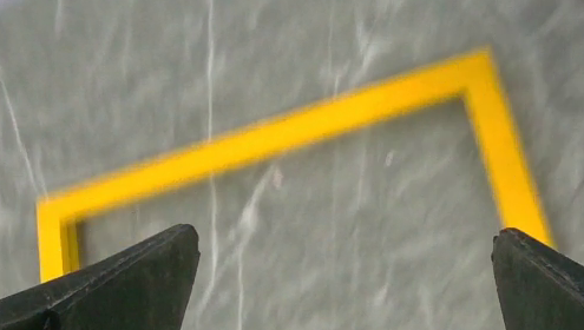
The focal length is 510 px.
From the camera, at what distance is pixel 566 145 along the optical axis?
0.278 meters

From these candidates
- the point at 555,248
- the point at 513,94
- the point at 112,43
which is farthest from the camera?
the point at 112,43

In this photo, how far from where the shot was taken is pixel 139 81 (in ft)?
1.354

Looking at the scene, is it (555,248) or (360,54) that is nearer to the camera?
(555,248)

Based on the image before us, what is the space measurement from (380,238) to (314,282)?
51 millimetres

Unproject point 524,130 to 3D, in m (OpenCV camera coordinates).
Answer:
(0.138, -0.021, 0.289)

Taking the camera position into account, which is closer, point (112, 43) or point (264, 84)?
point (264, 84)

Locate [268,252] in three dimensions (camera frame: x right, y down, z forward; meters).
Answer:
(-0.014, 0.058, 0.340)

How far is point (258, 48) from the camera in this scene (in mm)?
376

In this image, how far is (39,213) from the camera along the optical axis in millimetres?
399

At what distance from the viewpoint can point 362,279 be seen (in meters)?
0.311

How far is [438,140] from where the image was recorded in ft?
1.013

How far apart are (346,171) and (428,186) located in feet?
0.179

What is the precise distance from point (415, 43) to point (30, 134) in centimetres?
31.9

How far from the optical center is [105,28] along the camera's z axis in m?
0.438

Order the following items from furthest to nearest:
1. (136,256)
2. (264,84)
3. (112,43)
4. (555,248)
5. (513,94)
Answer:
(112,43) > (264,84) > (513,94) > (555,248) > (136,256)

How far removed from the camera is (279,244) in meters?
0.338

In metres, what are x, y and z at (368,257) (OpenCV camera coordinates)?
(0.048, 0.057, 0.312)

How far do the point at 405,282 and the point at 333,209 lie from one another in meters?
0.065

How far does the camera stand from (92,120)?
423 mm

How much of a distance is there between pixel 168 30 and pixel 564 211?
31.4 cm

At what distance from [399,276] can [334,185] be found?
7.1 cm

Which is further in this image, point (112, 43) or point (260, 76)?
point (112, 43)
